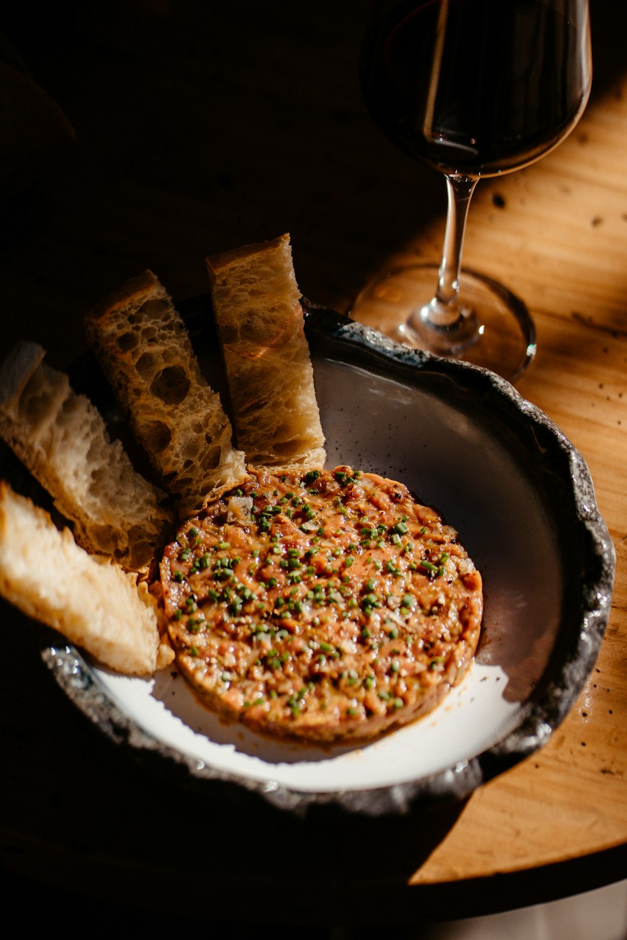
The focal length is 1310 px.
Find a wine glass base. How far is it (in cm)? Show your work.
Location: (478, 330)
Edge pixels: (361, 292), (534, 341)
Span in the image = √((534 − 361)² + (341 − 292)²) = 180 px
Real span ≈ 8.3 cm
Depth = focal length × real span / span in the image = 1310 × 8.3 / 180 = 60.4 cm
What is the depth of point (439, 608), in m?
0.49
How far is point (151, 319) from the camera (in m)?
0.50
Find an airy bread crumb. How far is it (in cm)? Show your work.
Location: (165, 393)
Edge pixels: (118, 289), (214, 498)
Span in the image = √((214 − 118)² + (498 − 289)²) = 230 px
Real span ≈ 9.0 cm
Depth = focal length × real span / span in the image = 1310 × 9.0 / 230 = 51.3 cm
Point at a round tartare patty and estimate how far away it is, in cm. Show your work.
Location: (321, 605)
Edge pixels: (163, 590), (479, 618)
Span in the image = √((479 − 163)² + (618 − 590)²) = 317 px
Real span ≈ 12.0 cm
Depth = focal length × real span / span in the image = 1310 × 12.0 / 317 = 49.6 cm
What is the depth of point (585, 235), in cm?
62.9
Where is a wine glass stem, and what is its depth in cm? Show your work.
Location: (451, 259)
Edge pixels: (438, 328), (464, 176)
Span in the image = √((464 − 438)² + (328 − 176)²) = 154 px
Real span ≈ 6.8 cm
Depth = focal length × real span / span in the image = 1310 × 6.8 / 154 = 57.8 cm
